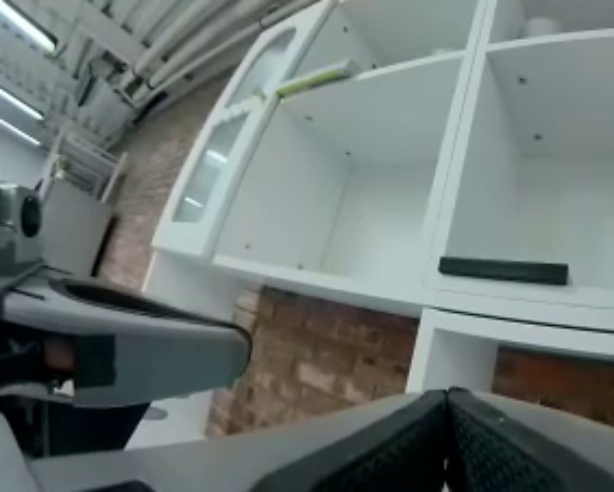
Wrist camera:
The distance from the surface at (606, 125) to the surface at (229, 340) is 20.4 inches.
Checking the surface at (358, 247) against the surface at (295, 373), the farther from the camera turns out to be the surface at (295, 373).
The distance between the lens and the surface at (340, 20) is 27.8 inches.
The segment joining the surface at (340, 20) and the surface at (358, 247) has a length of 21.2 inches.
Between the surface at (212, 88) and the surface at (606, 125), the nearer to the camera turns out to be the surface at (606, 125).
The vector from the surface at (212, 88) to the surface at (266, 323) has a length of 73.7 inches.
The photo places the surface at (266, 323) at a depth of 36.8 inches.
